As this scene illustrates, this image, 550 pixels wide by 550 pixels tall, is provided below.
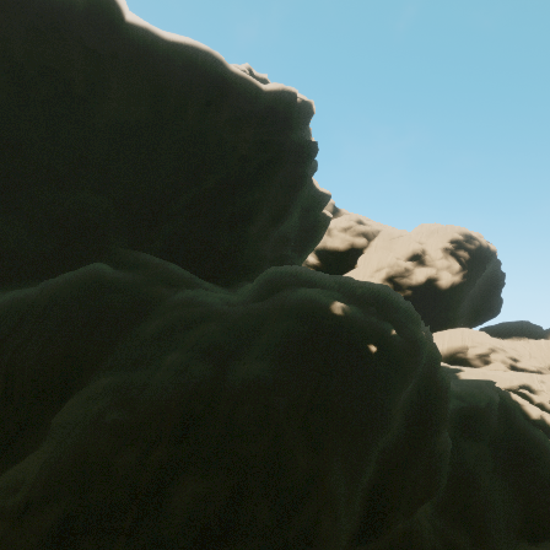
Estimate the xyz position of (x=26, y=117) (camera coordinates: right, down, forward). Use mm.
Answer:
(-14524, -9205, 24553)

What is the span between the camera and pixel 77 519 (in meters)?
11.4

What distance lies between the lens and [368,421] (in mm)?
14001

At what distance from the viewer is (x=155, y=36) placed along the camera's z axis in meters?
29.0

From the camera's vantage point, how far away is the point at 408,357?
52.7ft

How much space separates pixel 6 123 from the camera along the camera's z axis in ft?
79.7

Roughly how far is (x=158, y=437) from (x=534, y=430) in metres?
26.3

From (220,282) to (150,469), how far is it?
18214mm

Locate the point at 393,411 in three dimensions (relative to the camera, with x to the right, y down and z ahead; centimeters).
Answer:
(462, 533, 1474)

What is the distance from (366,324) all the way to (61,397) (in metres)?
14.1

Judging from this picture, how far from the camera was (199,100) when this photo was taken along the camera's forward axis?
29443mm

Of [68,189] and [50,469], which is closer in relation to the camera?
[50,469]

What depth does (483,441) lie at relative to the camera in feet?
80.1

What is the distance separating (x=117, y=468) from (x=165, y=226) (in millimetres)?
19700

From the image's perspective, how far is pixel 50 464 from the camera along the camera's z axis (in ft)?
41.6

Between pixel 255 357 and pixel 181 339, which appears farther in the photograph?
pixel 181 339

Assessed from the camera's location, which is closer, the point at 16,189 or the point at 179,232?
the point at 16,189

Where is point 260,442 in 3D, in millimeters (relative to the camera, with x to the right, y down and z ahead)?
(-415, 5292, 12165)

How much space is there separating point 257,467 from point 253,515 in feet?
4.23

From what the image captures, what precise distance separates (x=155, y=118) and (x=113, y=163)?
4427mm

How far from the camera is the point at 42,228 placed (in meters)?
24.7

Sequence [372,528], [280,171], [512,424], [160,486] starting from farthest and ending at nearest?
1. [280,171]
2. [512,424]
3. [372,528]
4. [160,486]

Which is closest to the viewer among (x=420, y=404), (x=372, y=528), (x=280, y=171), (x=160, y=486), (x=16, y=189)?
(x=160, y=486)
